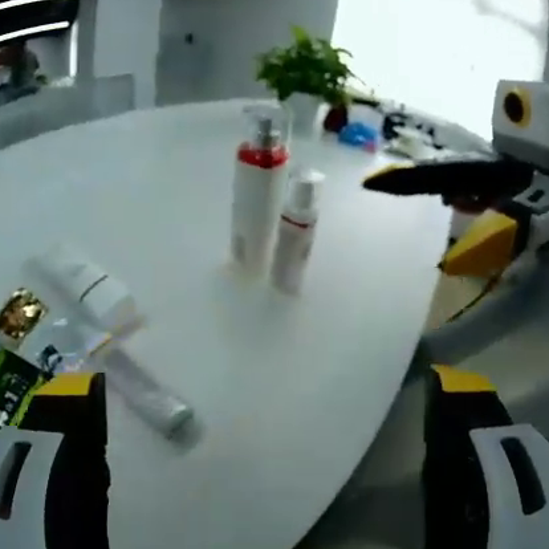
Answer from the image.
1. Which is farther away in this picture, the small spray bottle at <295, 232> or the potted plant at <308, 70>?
the potted plant
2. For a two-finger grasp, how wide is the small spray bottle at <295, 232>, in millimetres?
30 millimetres
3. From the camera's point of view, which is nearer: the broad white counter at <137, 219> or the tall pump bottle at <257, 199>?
the tall pump bottle
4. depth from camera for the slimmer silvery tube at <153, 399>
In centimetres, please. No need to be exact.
16 centimetres
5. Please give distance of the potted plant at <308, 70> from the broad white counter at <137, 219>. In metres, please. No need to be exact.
0.77 metres
